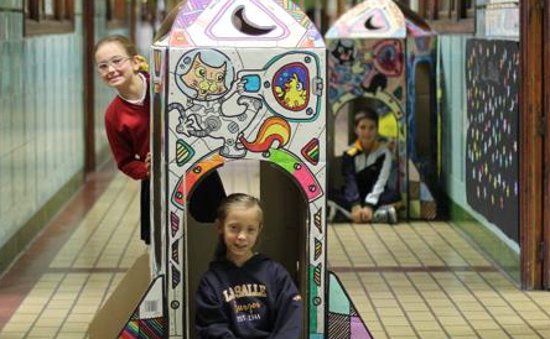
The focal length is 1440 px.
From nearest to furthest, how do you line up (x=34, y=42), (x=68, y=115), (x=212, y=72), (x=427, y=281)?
(x=212, y=72), (x=427, y=281), (x=34, y=42), (x=68, y=115)

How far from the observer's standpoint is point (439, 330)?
21.0ft

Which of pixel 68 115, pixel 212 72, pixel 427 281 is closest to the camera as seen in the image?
pixel 212 72

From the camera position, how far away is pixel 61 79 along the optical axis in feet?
37.2

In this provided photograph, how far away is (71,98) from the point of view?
12.1 m

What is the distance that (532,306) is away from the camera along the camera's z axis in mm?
6968

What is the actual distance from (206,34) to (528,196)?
2.81 meters

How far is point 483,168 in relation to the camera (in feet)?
29.3

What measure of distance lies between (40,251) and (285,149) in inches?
153

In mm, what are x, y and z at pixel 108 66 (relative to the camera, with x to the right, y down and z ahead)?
(-657, -408, 5657)

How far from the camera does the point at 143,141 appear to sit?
571 centimetres

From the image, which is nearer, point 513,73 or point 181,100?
point 181,100

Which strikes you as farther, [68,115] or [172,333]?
[68,115]

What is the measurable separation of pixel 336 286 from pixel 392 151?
5093 mm

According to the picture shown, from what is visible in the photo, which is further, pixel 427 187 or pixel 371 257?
pixel 427 187

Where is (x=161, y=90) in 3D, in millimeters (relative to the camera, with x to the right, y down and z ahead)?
(-410, -284, 5191)

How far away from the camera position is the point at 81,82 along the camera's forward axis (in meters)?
12.9

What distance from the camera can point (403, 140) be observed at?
34.0 ft

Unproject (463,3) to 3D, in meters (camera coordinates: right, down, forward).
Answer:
(1.30, -1.15, 9.94)

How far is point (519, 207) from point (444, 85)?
3.03m

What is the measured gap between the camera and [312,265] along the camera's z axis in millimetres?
5306

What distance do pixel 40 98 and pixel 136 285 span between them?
4.46 metres

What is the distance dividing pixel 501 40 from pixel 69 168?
4.56 metres
